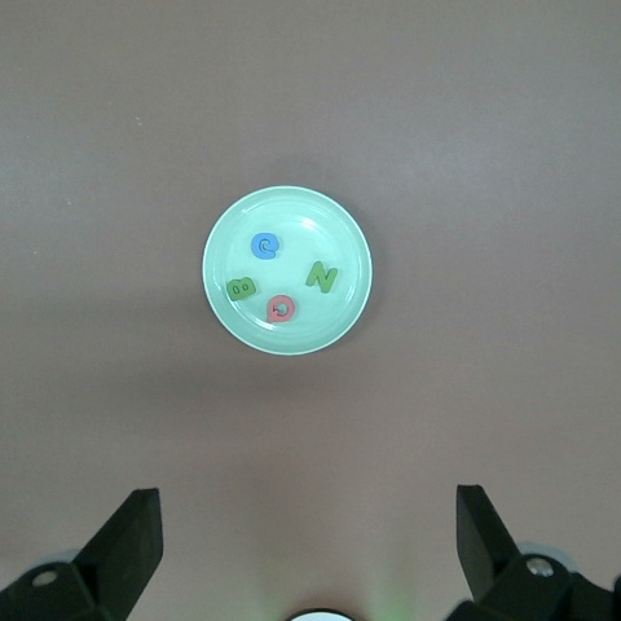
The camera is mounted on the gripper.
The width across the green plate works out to eight inches.
